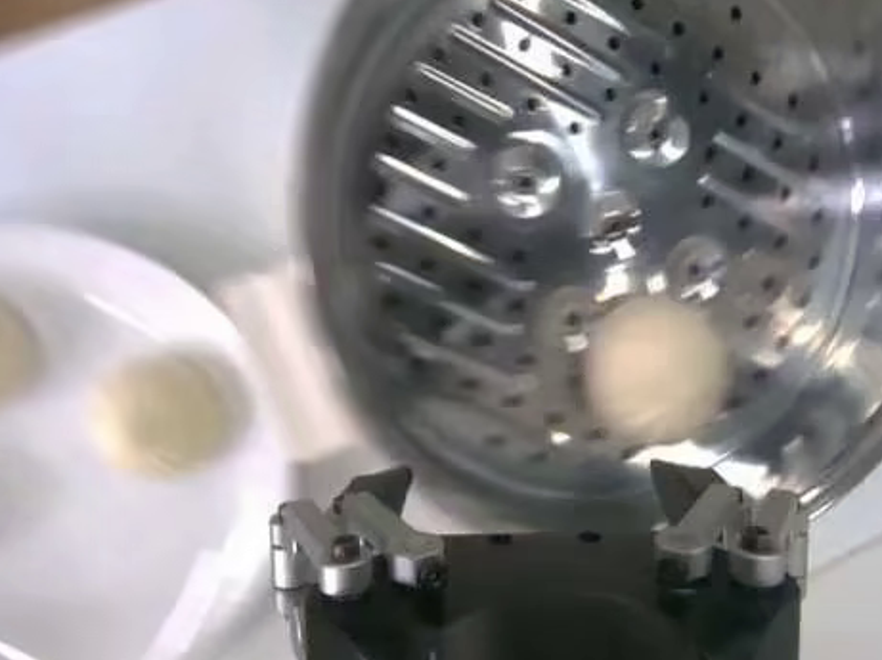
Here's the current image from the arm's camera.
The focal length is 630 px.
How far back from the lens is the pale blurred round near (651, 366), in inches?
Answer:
11.5
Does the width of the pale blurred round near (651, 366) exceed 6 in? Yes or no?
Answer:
No
